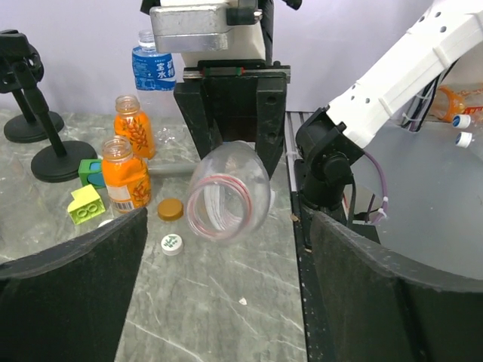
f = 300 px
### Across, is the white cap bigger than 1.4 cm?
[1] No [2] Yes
2

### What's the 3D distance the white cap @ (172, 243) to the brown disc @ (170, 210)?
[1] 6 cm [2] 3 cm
1

